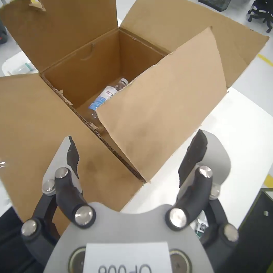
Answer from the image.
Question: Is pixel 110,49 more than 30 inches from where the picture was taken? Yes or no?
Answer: No.

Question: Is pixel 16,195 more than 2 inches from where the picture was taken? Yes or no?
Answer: Yes.

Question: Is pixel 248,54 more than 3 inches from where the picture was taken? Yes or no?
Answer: Yes.

